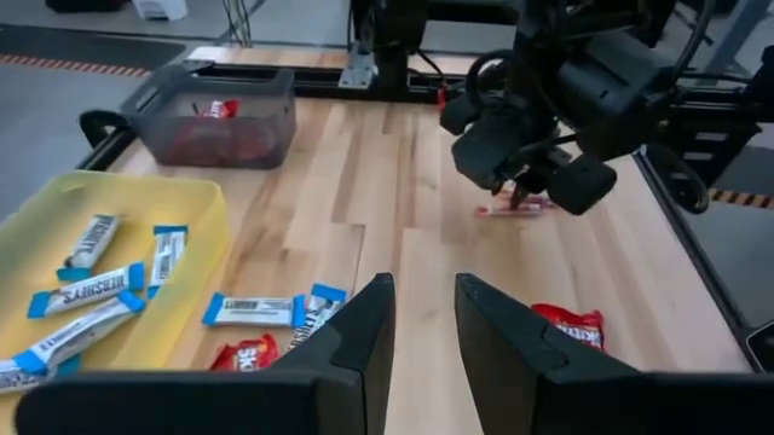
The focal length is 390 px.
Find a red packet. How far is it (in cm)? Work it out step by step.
Position in the image: (248, 357)
Edge pixels: (211, 366), (277, 347)
Size in pixels = sqrt((277 - 211)**2 + (366 - 347)**2) = 69 px
Physical size ~ 5.5 cm
Distance from the camera = focal length * physical size / size in pixels = 390 * 5.5 / 69 = 31.1 cm
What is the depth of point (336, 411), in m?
0.042
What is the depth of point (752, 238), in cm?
155.0
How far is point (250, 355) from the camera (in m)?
0.337
